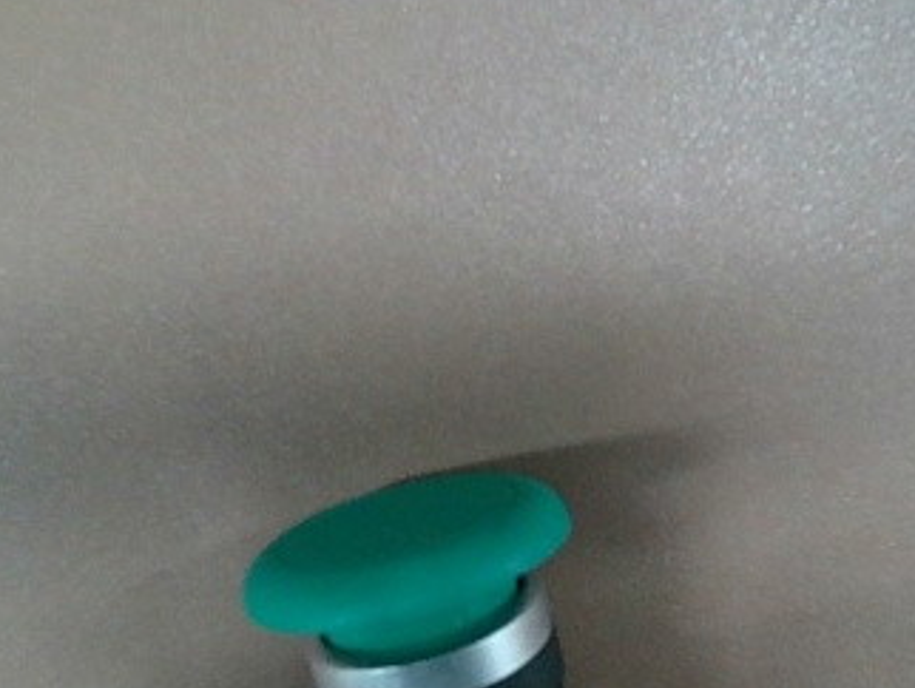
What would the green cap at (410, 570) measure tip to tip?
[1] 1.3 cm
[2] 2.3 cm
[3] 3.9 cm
[3]
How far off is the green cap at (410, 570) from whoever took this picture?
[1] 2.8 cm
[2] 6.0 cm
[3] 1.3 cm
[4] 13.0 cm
[4]
